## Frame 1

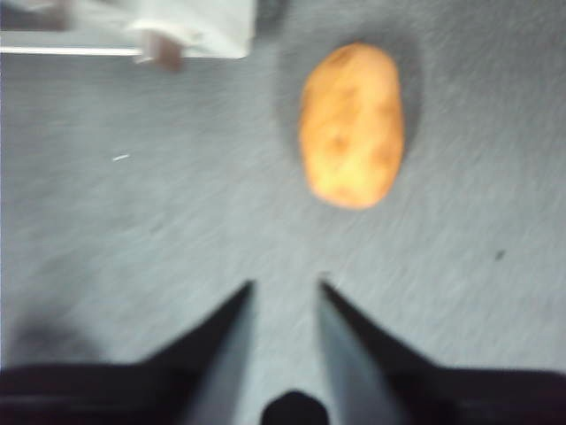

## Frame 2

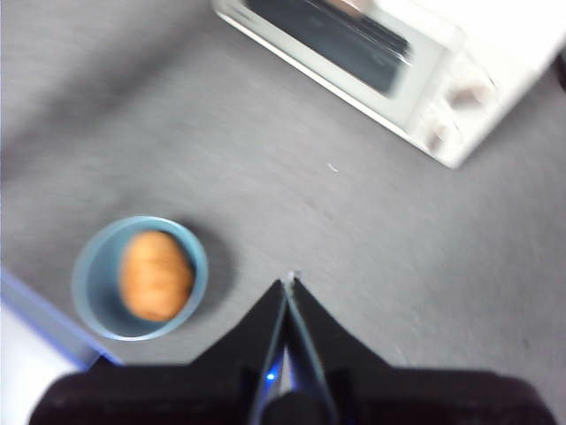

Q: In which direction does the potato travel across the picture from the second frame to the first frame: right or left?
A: right
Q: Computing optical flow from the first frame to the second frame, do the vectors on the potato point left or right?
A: left
